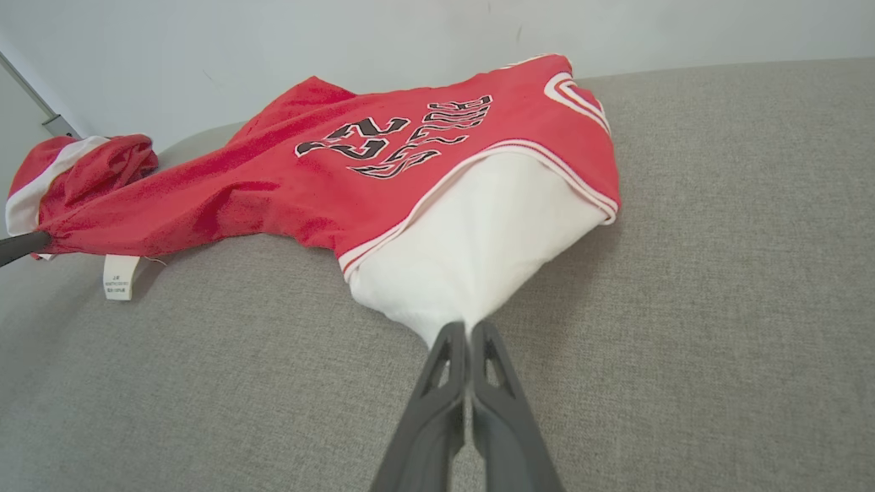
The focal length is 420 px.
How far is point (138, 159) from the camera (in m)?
0.445
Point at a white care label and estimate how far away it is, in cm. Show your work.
Position in the image: (120, 264)
Endpoints: (117, 300), (123, 255)
Size in the image = √((123 - 117)² + (300 - 255)²) = 45 px
Actual size ≈ 3.2 cm
Distance = focal length × actual size / size in the image = 420 × 3.2 / 45 = 29.9 cm
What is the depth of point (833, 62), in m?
0.301
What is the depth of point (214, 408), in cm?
20.9
